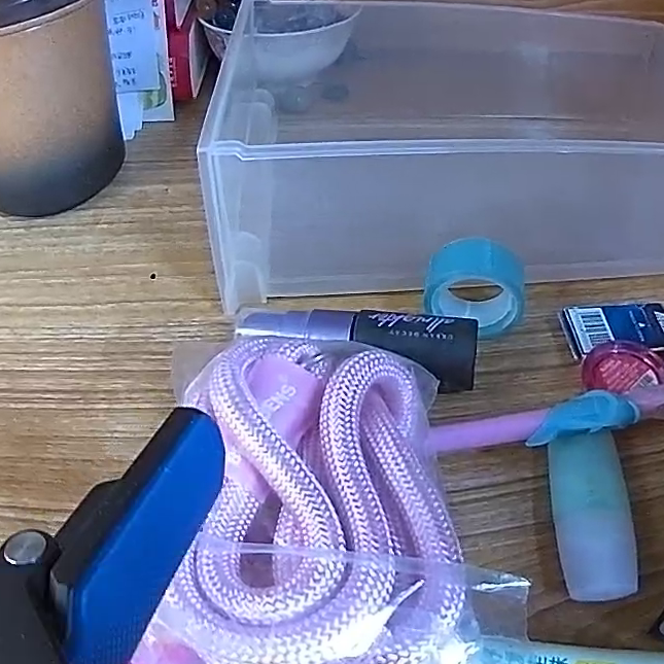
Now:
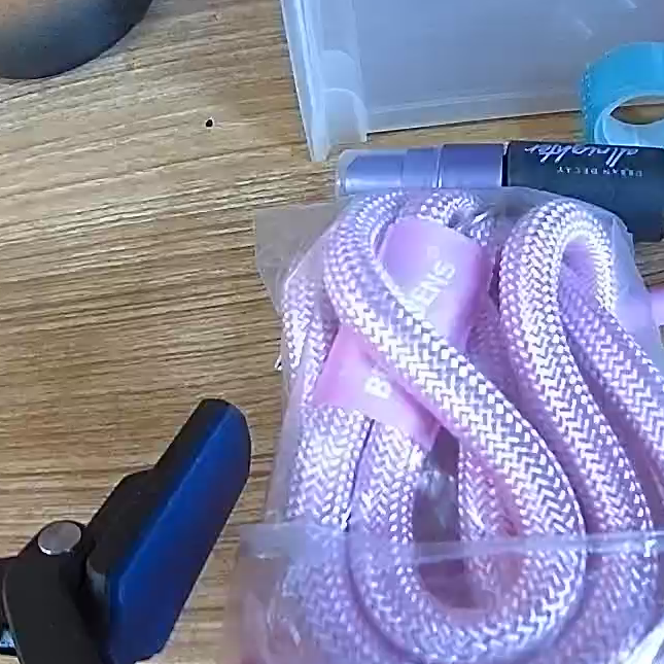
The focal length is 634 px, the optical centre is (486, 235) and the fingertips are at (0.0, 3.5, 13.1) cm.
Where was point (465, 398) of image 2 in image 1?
[285, 471]
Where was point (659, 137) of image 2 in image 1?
[485, 311]
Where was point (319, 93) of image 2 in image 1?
[230, 263]
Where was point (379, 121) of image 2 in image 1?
[276, 289]
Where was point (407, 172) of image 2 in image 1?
[284, 326]
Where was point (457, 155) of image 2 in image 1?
[321, 317]
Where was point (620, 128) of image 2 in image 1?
[456, 303]
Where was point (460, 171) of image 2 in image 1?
[321, 328]
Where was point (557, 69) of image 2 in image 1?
[412, 257]
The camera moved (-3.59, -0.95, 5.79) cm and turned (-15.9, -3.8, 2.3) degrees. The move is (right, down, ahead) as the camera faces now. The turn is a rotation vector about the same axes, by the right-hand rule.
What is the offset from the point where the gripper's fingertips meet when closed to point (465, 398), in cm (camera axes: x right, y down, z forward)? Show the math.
Same point in image 1: (285, 471)
Lens distortion: too large to triangulate
Depth by eye ≈ 10.3 cm
Right of the camera = (x − centre x) × depth / focal length = (465 − 486) × 10.3 / 634 = -0.3 cm
Down from the camera = (y − centre y) × depth / focal length = (398 − 235) × 10.3 / 634 = 2.6 cm
From the fingertips = (right, down, depth) − fingertips = (-0.3, 2.6, 10.3) − (0.0, 3.5, 13.1) = (-0.3, -0.9, -2.8) cm
Would the fingertips close on that exact spot? maybe
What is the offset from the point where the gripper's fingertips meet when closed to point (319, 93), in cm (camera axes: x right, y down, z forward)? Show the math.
Same point in image 1: (230, 263)
Lens distortion: too large to triangulate
Depth by eye ≈ 16.9 cm
Right of the camera ≈ -4.6 cm
Down from the camera ≈ -4.0 cm
From the fingertips = (right, down, depth) − fingertips = (-4.6, -4.0, 16.9) − (0.0, 3.5, 13.1) = (-4.6, -7.5, 3.8) cm
Would the fingertips close on that exact spot? no
